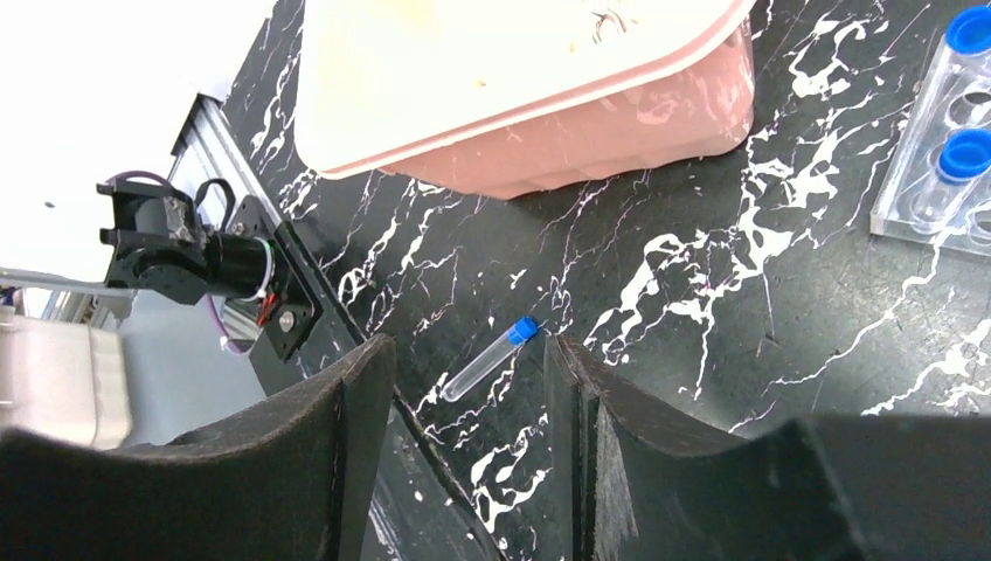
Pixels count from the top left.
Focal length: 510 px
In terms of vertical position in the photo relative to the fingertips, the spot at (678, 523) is further down.
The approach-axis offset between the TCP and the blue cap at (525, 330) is 10 cm.
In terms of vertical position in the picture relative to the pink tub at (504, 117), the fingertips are further down.
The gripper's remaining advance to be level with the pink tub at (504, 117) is 8 cm.
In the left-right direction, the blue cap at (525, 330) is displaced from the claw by 3 cm to the right.
